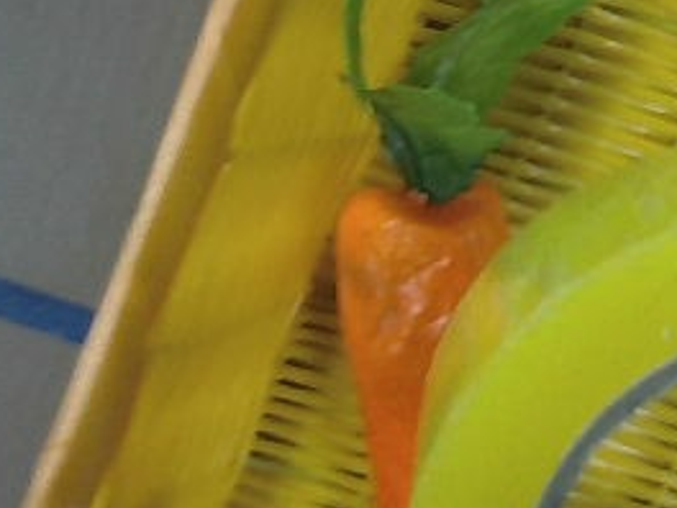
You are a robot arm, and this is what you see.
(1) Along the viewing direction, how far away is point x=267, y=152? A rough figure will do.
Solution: It's about 22 centimetres away.
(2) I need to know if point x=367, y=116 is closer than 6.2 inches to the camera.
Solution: no
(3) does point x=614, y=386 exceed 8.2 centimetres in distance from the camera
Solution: yes
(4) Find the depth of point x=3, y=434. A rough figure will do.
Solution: Maybe 30 centimetres.
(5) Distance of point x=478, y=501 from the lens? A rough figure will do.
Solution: Point x=478, y=501 sits about 14 centimetres away.
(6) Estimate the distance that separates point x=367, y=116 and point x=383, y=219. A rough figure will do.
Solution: roughly 3 centimetres
